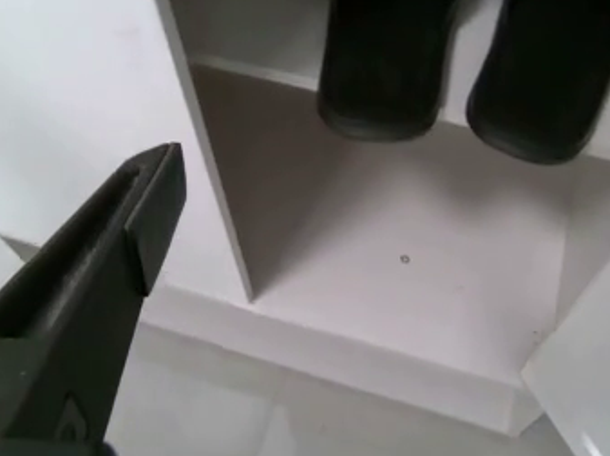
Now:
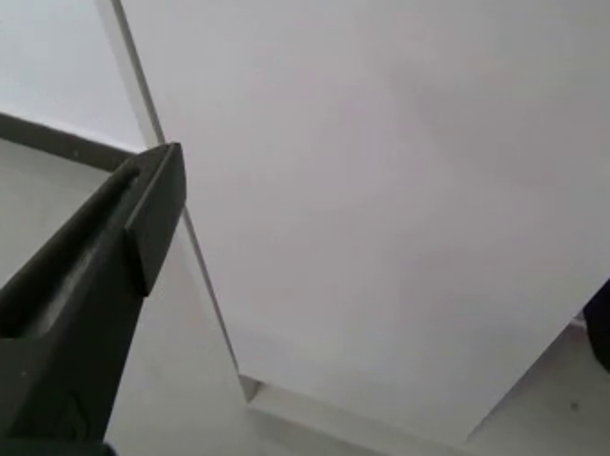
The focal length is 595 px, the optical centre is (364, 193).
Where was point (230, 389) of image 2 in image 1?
hidden
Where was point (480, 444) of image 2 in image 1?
[287, 321]
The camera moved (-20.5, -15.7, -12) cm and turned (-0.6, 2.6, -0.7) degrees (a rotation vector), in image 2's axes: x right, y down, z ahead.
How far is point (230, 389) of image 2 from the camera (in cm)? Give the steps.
Match in image 1: hidden, so can't triangulate
Depth ≈ 73.8 cm
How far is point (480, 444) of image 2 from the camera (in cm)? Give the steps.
Match in image 1: (287, 321)
Lens distortion: small
Without the rotation = (287, 321) rotated by (0.6, -2.6, 0.7) degrees = (258, 314)
Parallax in x = 258 − 480 = -222 px
Pixels from centre = 258 − 364 = -106 px
Depth = (focal length × move right − pixels from centre × move ahead) ÷ parallax = (595 × (-20.5) − (-106) × (-12)) ÷ (-222) = (-12197.5 − 1272) ÷ (-222) = -13469.5 ÷ (-222) = 60.7 cm
